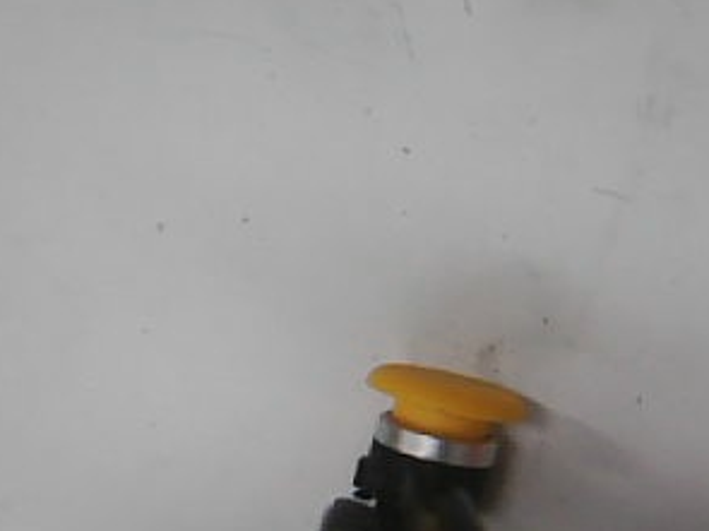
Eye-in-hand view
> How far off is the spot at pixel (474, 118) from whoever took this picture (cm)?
30 centimeters.
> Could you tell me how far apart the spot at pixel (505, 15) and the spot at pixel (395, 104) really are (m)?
0.04 meters.
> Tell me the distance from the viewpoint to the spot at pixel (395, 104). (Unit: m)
0.30 meters.
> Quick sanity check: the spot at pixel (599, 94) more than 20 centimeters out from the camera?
Yes.
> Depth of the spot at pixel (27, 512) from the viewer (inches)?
12 inches.
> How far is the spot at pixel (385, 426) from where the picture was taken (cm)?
27 centimeters.
